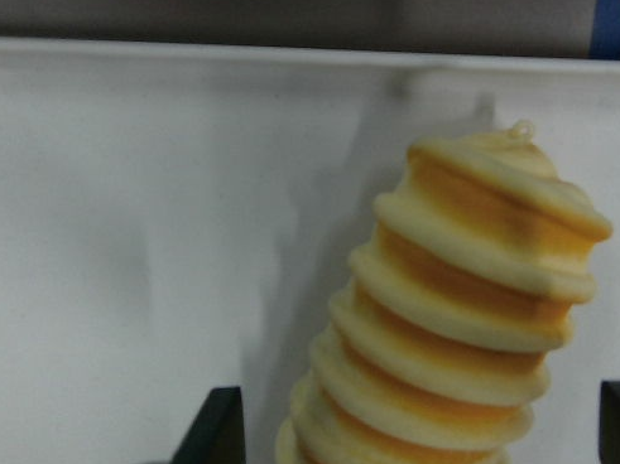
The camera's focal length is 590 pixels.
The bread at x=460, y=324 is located 0.033 m from the end effector's fingertips.
